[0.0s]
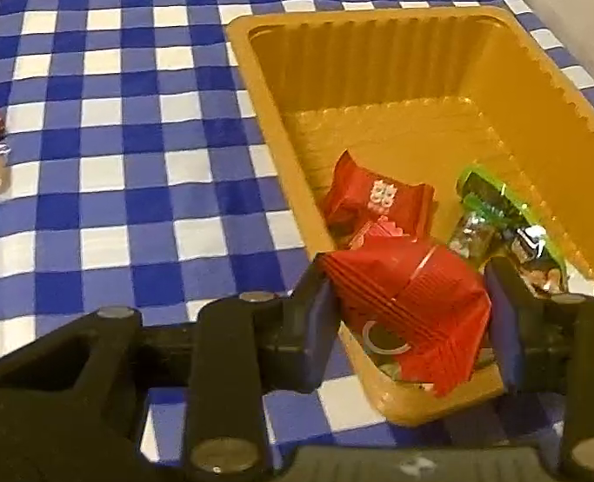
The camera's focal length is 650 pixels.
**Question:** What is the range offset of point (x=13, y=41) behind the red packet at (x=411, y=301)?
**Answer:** 31.9 cm

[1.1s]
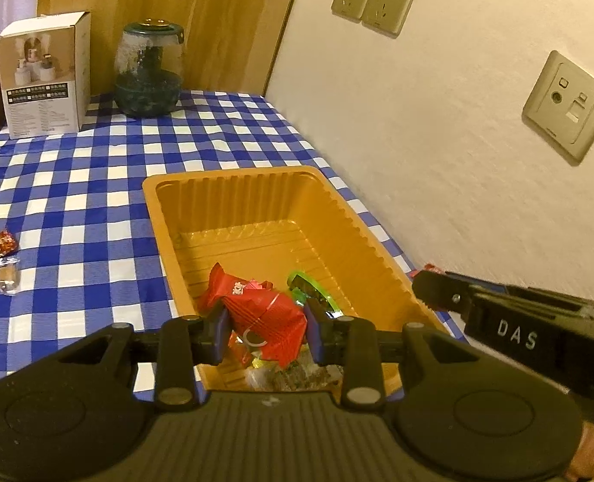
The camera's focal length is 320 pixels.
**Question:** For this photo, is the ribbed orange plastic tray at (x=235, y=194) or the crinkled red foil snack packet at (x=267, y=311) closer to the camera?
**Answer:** the crinkled red foil snack packet

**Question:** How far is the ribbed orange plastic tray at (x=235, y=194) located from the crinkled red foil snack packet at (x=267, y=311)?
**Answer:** 23.7 cm

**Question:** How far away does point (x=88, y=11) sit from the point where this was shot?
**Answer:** 36.3 cm

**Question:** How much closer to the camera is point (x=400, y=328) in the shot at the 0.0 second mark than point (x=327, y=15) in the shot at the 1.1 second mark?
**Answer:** 33.6 cm

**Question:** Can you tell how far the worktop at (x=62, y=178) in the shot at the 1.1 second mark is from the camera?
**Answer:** 33.7 cm

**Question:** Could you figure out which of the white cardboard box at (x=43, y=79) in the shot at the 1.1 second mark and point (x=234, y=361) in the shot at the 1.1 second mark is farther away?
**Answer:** the white cardboard box at (x=43, y=79) in the shot at the 1.1 second mark

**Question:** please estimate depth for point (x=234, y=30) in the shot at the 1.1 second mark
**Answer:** 54.2 cm

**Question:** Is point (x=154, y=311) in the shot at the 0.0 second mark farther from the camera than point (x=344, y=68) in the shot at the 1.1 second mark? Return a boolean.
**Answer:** false

